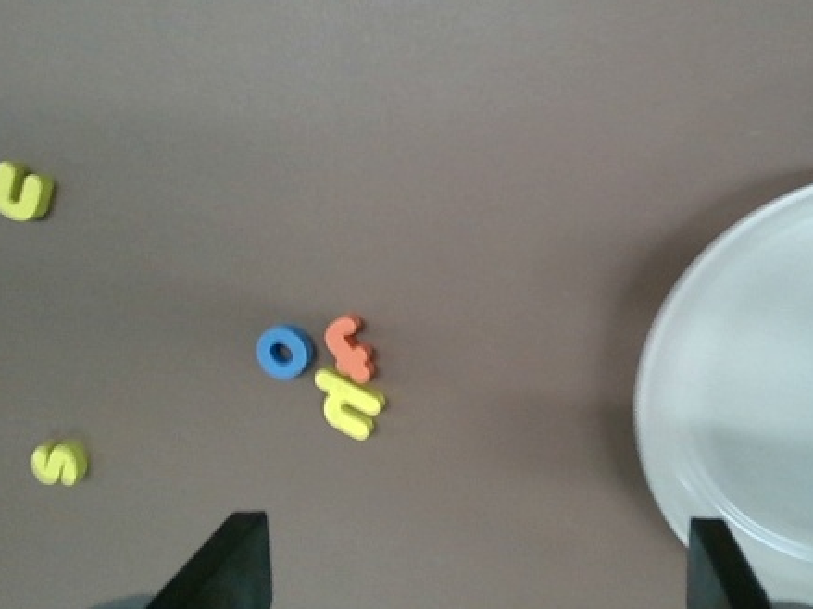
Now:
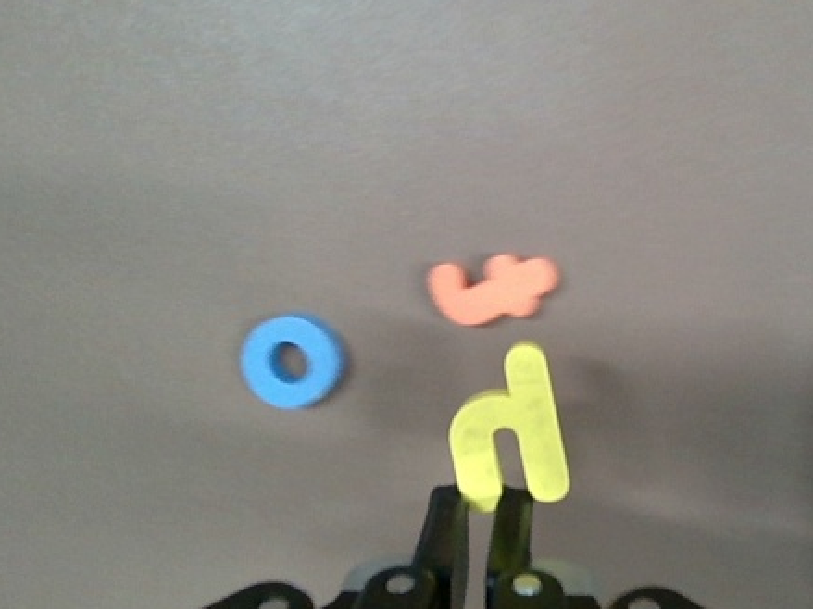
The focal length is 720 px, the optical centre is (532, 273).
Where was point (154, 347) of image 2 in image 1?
[210, 345]
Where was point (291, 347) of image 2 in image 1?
[283, 346]
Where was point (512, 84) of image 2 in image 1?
[388, 188]
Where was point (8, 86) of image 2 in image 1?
[115, 204]
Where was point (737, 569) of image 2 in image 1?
[547, 461]
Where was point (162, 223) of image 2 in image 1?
[206, 277]
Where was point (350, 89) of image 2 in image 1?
[299, 196]
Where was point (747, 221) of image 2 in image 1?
[532, 260]
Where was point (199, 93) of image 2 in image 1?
[216, 203]
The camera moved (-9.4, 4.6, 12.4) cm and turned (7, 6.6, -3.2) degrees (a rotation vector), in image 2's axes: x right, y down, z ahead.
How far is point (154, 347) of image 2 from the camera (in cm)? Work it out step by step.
Same point in image 1: (210, 345)
Lens distortion: small
With the camera's turn undone = (210, 345) rotated by (-7, -6.6, 3.2) degrees = (91, 421)
Disparity in y = 421 - 347 = 74 px
Pixels from centre = 421 - 273 = 148 px
Depth = (focal length · move down - pixels from centre · move ahead) / disparity = (720 · 4.6 - 148 · 12.4) / 74 = (3312 - 1835.2) / 74 = 1476.8 / 74 = 20.0 cm
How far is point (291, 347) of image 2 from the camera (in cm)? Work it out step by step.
Same point in image 1: (283, 346)
Lens distortion: small
With the camera's turn undone = (283, 346) rotated by (-7, -6.6, 3.2) degrees = (173, 425)
Disparity in x = 173 - 291 = -118 px
Pixels from centre = 173 - 532 = -359 px
Depth = (focal length · move right - pixels from centre · move ahead) / disparity = (720 · (-9.4) - (-359) · 12.4) / (-118) = (-6768 - (-4451.6)) / (-118) = -2316.4 / (-118) = 19.6 cm
